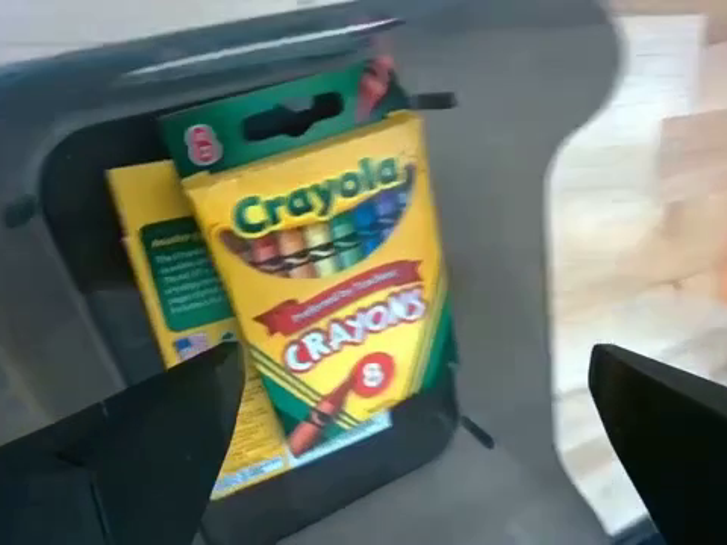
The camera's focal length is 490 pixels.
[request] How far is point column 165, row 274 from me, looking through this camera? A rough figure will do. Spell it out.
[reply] Fifteen centimetres
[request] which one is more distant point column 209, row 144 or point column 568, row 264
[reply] Point column 568, row 264
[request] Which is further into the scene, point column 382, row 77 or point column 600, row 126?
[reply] Point column 600, row 126
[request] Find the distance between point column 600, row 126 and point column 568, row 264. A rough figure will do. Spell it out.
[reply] Seven centimetres
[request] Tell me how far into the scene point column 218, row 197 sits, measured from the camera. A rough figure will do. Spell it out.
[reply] Fourteen centimetres
